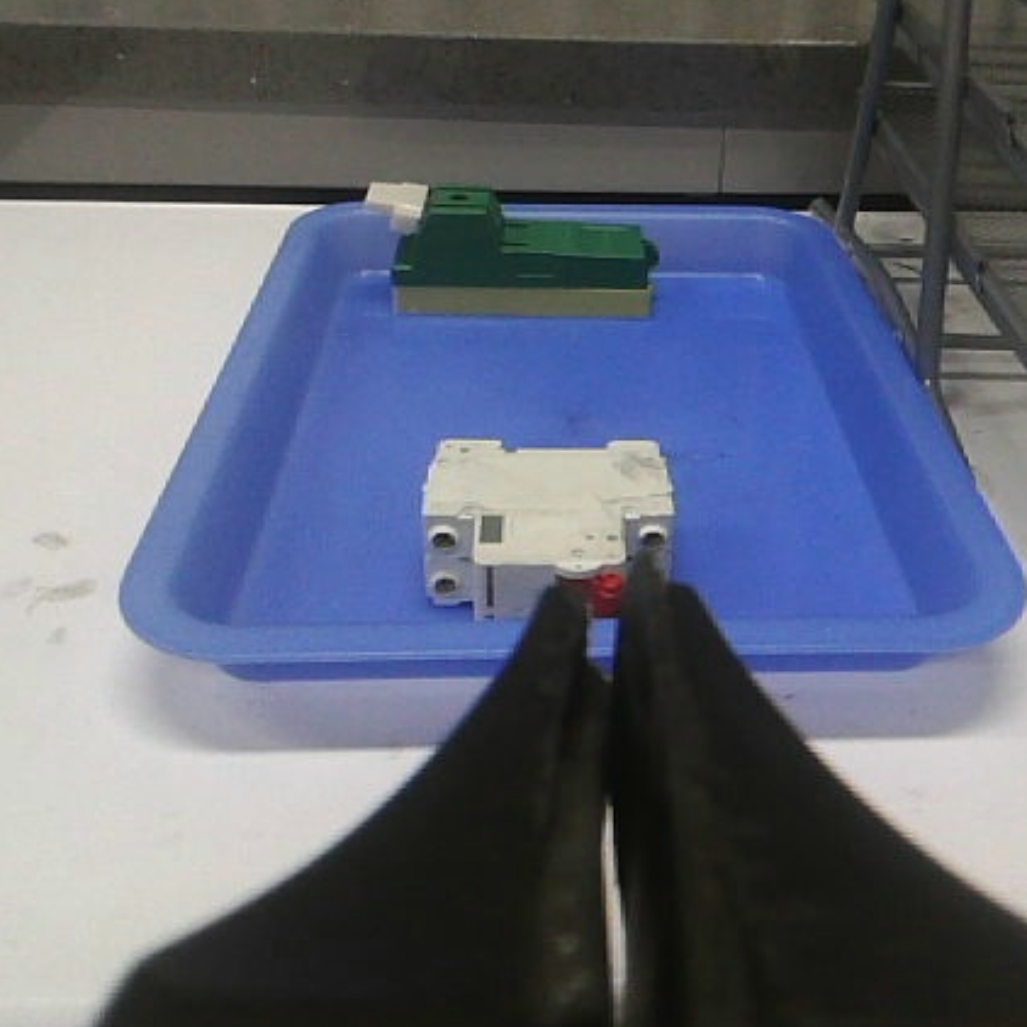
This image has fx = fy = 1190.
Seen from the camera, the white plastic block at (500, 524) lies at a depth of 0.35m.
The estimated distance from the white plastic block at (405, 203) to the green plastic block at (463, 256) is 0.04m.
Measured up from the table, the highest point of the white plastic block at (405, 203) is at 0.05m.
